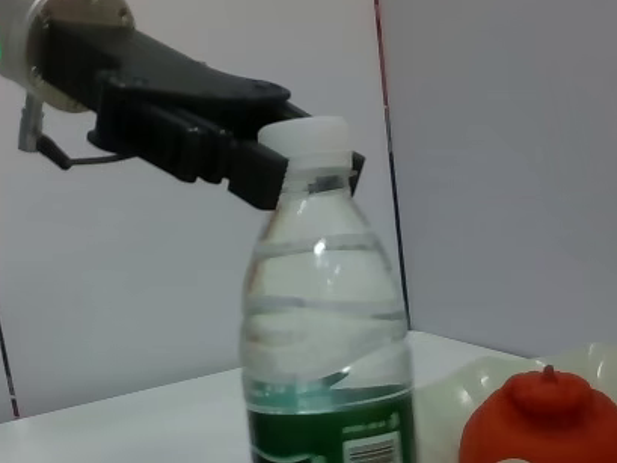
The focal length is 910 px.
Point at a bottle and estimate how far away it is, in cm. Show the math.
Location: (328, 379)
Edge pixels: (244, 389), (411, 374)
Span in the image = √((411 - 244)² + (389 - 374)²) = 168 px
Physical span ≈ 6.3 cm
Depth = focal length × physical span / span in the image = 910 × 6.3 / 168 = 34.1 cm
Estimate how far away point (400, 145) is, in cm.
89.7
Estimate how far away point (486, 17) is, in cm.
74.0
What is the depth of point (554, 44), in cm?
67.7
